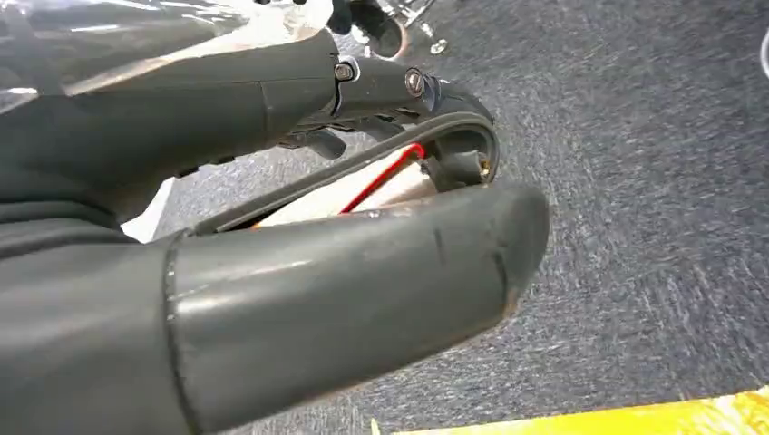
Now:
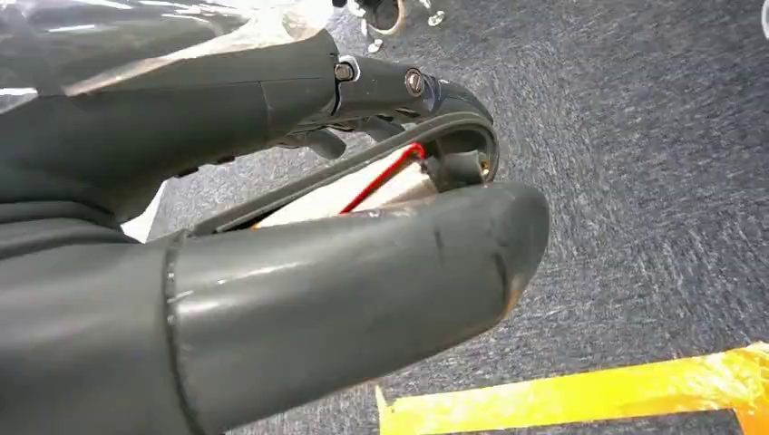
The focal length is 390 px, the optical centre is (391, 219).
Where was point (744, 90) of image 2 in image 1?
[745, 125]
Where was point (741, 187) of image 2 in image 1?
[745, 222]
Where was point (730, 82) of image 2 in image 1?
[732, 117]
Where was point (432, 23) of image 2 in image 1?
[434, 51]
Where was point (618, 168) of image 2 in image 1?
[620, 200]
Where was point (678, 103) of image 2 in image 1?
[680, 137]
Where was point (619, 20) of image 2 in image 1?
[619, 53]
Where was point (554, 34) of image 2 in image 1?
[555, 65]
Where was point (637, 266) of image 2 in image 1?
[641, 301]
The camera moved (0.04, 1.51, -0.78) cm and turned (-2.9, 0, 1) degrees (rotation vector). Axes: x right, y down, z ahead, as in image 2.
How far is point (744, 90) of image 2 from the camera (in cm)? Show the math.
Same point in image 1: (745, 125)
Lens distortion: small
Without the rotation = (745, 125) rotated by (2.9, 0, -1) degrees = (748, 98)
Disparity in y = 98 - 90 = 8 px, too small to triangulate
Estimated depth ≈ 62.3 cm
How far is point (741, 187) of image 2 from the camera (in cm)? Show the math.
Same point in image 1: (745, 222)
Lens distortion: small
Without the rotation = (745, 222) rotated by (2.9, 0, -1) degrees = (745, 196)
Disparity in y = 196 - 187 = 9 px, too small to triangulate
Estimated depth ≈ 57.0 cm
